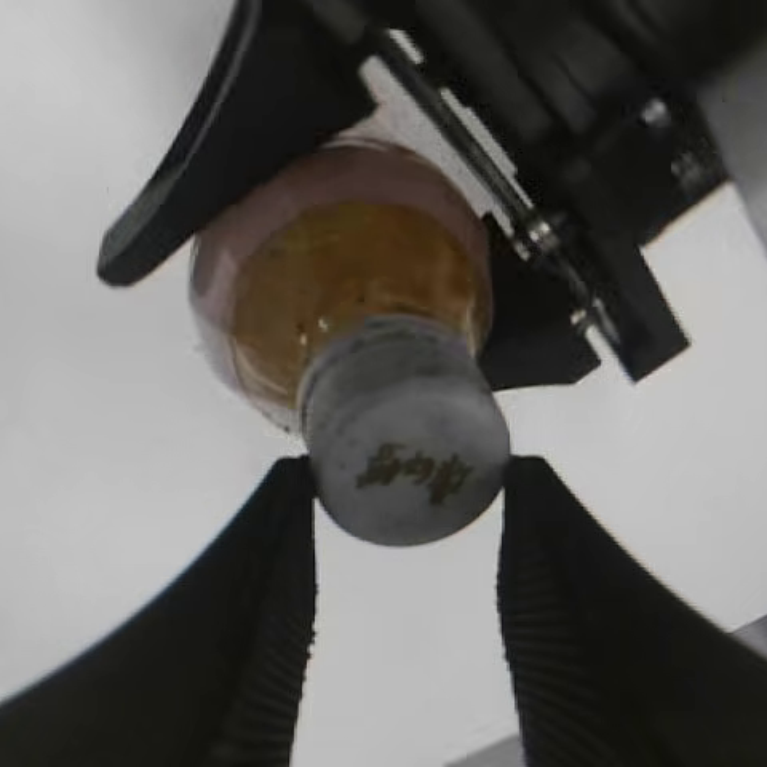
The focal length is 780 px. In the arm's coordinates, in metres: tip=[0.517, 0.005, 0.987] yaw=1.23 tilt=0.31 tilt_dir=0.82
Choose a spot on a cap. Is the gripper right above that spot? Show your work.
Cap: at (408, 453)
Going straight down, the gripper lands at: (411, 518)
Offset right in the image ≈ -0.003 m
Offset up in the image ≈ 0.017 m
Image right, in the arm's axes = (cos(yaw), sin(yaw)) = (cos(1.23), sin(1.23)) = (0.334, 0.942)
Image up, in the arm's axes = (-sin(yaw), cos(yaw)) = (-0.942, 0.334)
Move = offset right × image right + offset up × image up = -0.003 × (0.334, 0.942) + 0.017 × (-0.942, 0.334) = (-0.017, 0.003) m
Goal = tip + move = (0.517, 0.005) + (-0.017, 0.003) = (0.500, 0.008) m
Length of the move = √((-0.017)² + 0.003²) = 0.017 m
Lined up (within 0.02 m)? 0.017 < 0.02, so yes
